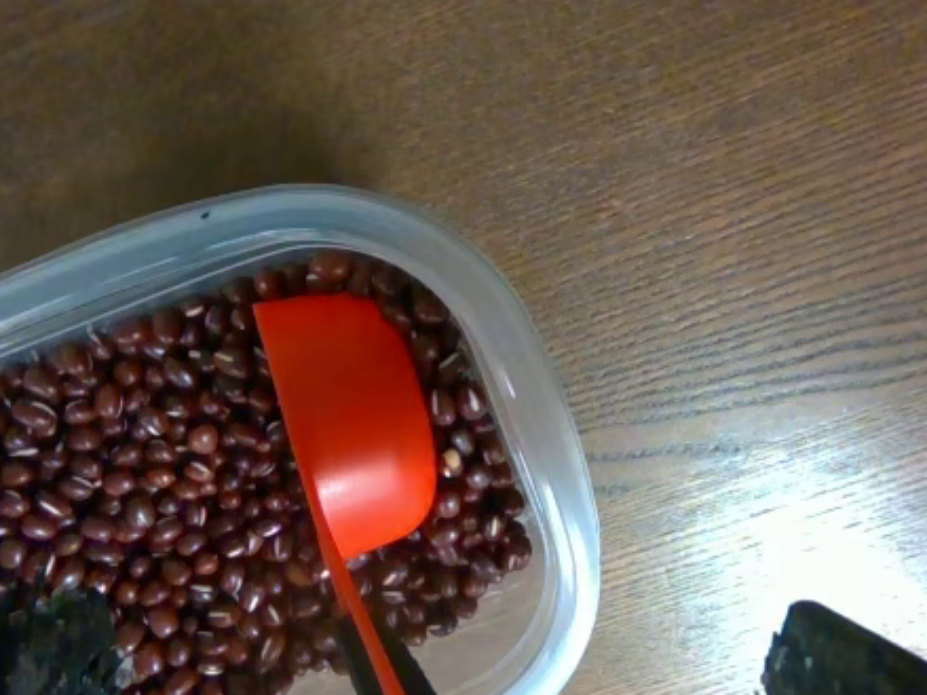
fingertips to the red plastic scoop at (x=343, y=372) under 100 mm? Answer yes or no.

Yes.

